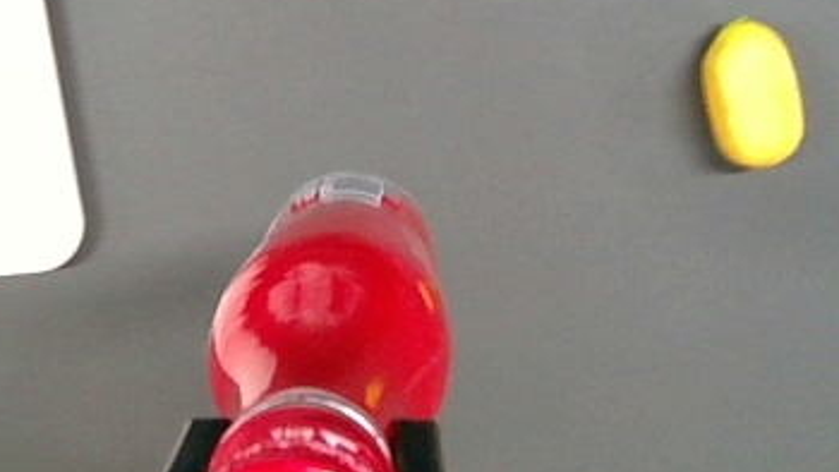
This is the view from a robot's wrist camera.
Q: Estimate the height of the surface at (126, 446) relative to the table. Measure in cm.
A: around 0 centimetres
